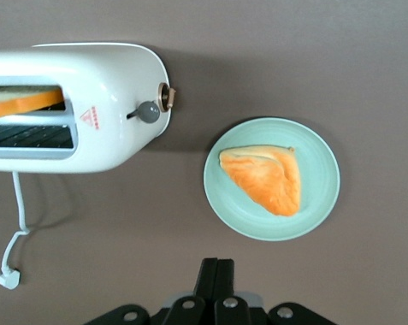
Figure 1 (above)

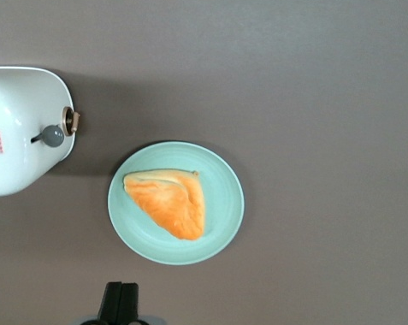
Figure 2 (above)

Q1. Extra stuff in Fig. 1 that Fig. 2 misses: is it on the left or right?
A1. Left

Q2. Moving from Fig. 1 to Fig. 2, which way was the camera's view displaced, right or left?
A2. Right

